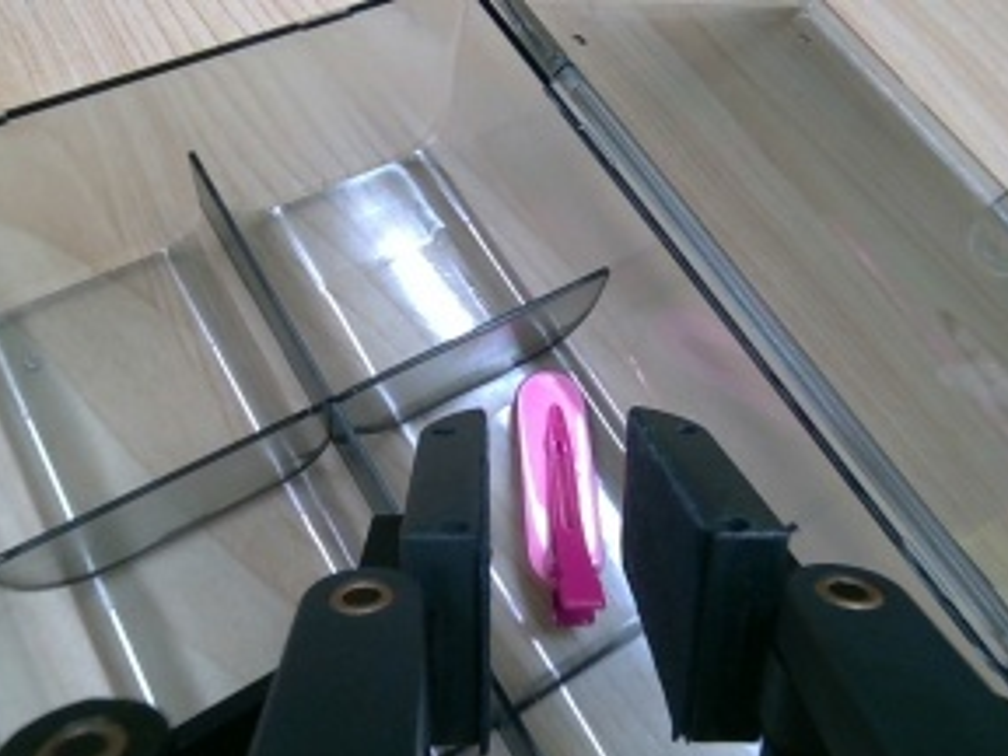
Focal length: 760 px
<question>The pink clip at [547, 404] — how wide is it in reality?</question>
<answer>Around 1.3 centimeters</answer>
